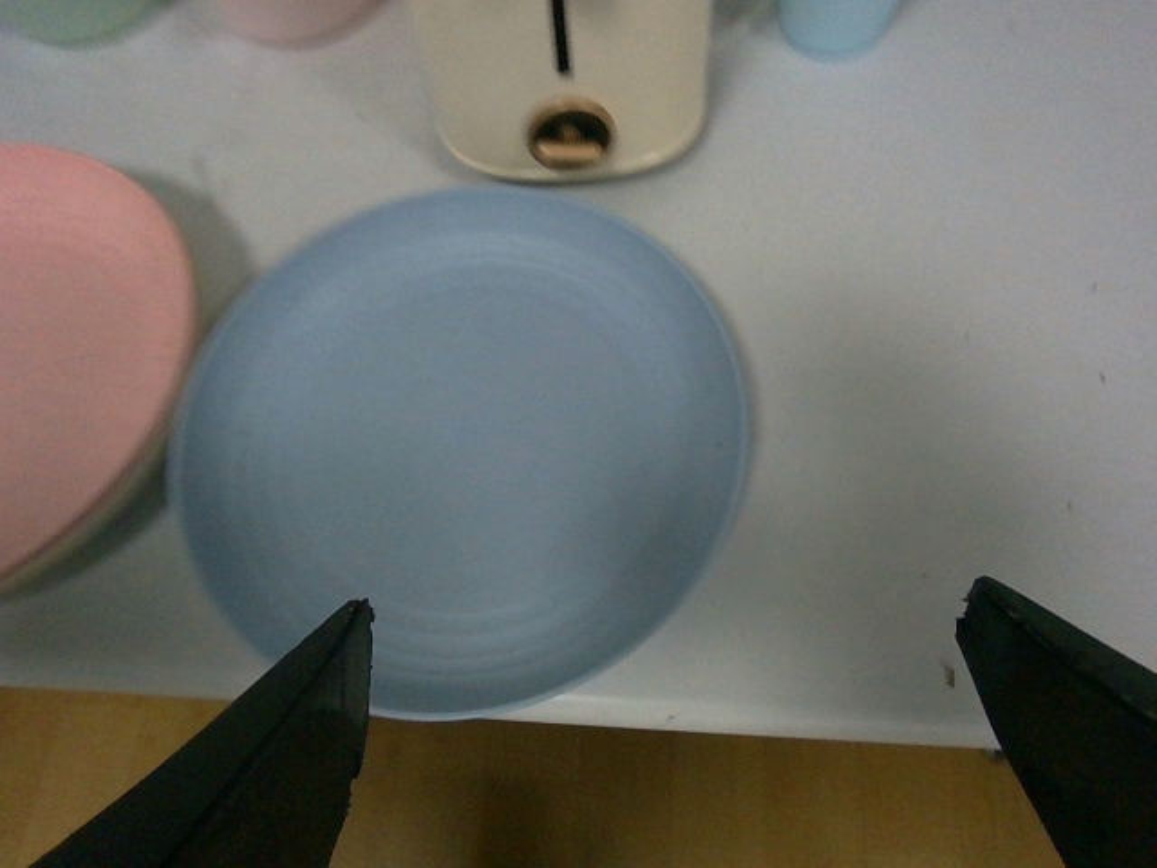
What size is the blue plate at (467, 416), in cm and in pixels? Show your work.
Actual size ≈ 23.1 cm
Edges: (213, 594), (712, 309)
Apparent size = √((712 − 213)² + (594 − 309)²) = 575 px
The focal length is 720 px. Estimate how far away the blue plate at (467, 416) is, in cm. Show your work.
Depth = focal length × actual size ÷ apparent size = 720 × 23.1 ÷ 575 = 28.9 cm
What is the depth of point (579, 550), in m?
0.288
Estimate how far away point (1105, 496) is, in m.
0.294
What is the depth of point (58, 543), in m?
0.258
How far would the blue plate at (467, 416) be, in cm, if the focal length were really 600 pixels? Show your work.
Depth = focal length × actual size ÷ apparent size = 600 × 23.1 ÷ 575 = 24.1 cm
